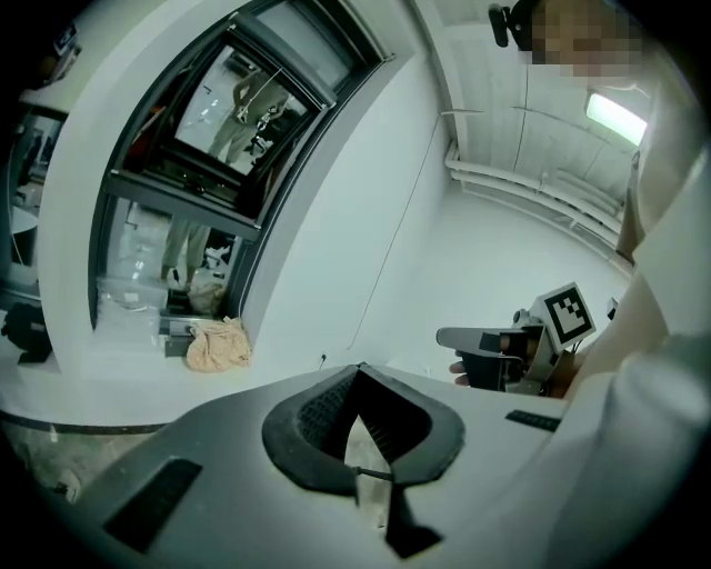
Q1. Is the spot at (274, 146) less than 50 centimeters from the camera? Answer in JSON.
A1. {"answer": false}

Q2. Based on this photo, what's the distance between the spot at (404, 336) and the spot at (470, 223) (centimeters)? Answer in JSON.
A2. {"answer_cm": 149.4}

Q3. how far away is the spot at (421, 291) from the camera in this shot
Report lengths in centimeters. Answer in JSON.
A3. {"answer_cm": 181.6}

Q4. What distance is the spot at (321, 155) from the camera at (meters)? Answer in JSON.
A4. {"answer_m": 0.679}

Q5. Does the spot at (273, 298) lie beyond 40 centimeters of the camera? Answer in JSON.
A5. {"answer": true}

